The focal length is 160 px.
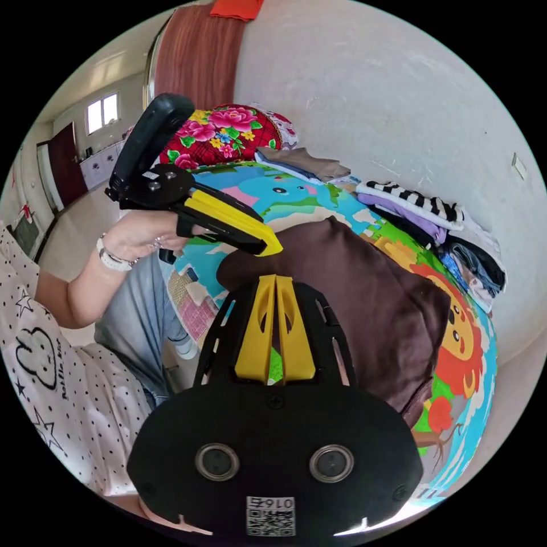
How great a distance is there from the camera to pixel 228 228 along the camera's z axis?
0.399 feet

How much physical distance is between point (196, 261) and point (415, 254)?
0.599m

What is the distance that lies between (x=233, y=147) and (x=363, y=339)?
875 millimetres

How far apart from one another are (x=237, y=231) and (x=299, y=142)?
44.81 inches

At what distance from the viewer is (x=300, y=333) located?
75 millimetres

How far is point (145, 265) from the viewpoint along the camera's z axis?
366mm

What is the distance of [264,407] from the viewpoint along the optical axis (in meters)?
0.042

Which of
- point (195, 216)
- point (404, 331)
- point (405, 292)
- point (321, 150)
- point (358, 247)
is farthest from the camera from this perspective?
point (321, 150)

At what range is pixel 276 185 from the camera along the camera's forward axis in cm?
52.4

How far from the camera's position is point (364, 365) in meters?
0.175

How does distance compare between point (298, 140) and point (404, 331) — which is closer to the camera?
point (404, 331)

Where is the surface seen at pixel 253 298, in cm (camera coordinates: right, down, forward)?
(-1.3, 1.3, 9.4)

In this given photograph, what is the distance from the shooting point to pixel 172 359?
0.633m

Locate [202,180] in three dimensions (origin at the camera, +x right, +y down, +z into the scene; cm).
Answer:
(-26.7, -35.9, 49.3)

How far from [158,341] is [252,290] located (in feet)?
1.547

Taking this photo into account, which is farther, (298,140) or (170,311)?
(298,140)

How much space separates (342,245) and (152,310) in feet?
1.672

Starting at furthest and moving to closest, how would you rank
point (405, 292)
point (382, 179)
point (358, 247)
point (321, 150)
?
point (321, 150), point (382, 179), point (358, 247), point (405, 292)

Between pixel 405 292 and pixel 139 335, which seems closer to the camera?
pixel 405 292

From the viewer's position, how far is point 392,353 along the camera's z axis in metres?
0.178

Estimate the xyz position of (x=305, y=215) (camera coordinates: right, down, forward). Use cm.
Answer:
(8.2, -16.8, 41.0)

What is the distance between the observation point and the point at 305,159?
0.667 meters

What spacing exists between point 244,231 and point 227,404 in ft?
0.392
